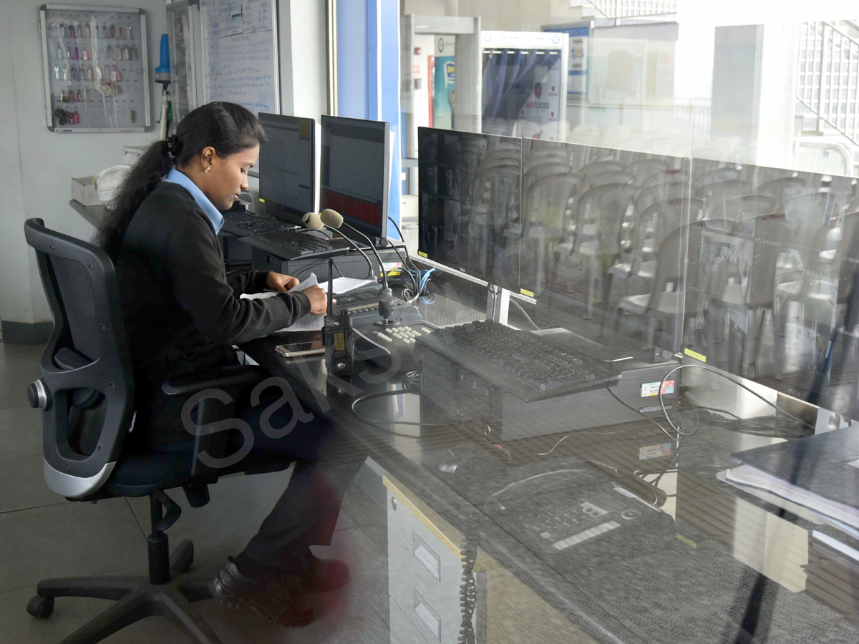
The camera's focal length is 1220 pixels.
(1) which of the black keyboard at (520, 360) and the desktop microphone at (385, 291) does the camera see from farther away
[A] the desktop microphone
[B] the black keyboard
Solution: [A]
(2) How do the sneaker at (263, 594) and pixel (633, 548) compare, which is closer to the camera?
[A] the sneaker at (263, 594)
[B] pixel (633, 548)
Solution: [B]
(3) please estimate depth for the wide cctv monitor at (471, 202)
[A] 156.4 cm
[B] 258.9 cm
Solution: [B]
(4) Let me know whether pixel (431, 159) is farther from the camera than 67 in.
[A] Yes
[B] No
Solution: [A]
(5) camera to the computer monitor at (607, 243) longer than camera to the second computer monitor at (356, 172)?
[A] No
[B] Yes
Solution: [A]
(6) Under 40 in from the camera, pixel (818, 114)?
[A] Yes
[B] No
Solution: [B]
